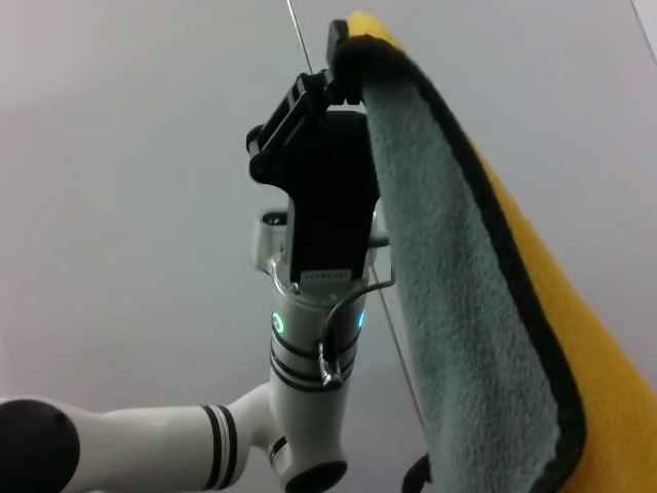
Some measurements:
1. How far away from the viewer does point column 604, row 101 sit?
657 millimetres
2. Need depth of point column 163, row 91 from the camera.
641 millimetres
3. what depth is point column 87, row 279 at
614 millimetres
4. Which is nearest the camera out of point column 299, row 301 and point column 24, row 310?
point column 299, row 301
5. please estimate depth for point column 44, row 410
363 millimetres
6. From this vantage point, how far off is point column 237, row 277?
616 millimetres
